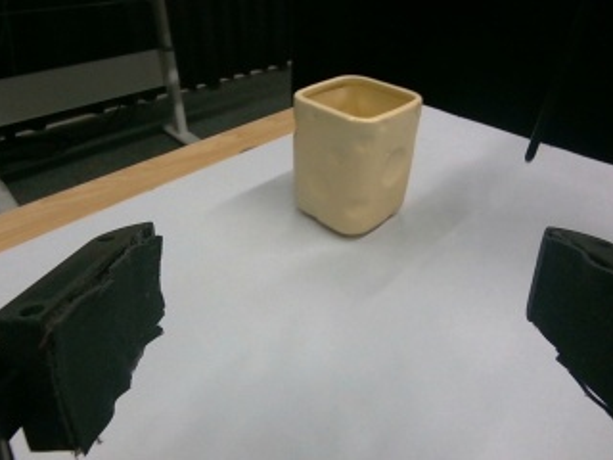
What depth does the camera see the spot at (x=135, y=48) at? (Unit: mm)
It's 1865mm away.
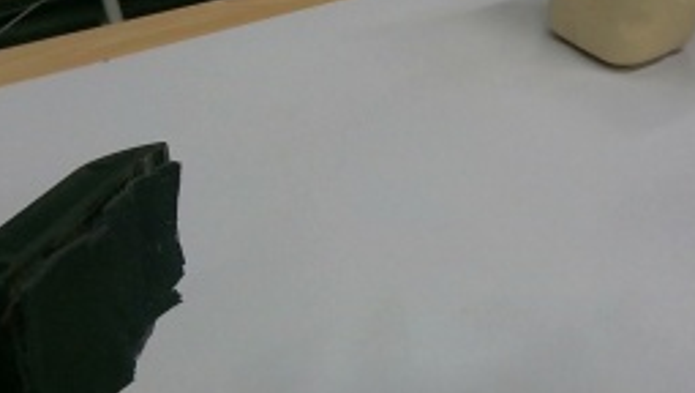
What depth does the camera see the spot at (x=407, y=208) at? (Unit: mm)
It's 287mm away.
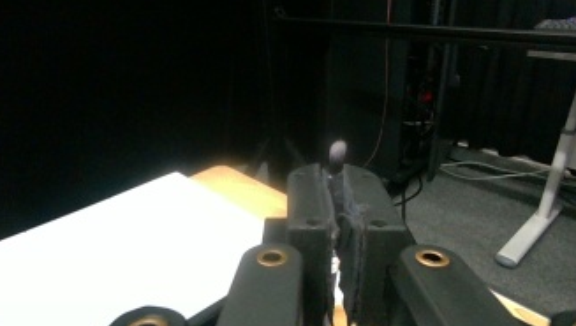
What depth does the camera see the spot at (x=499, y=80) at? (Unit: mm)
It's 1945mm away.
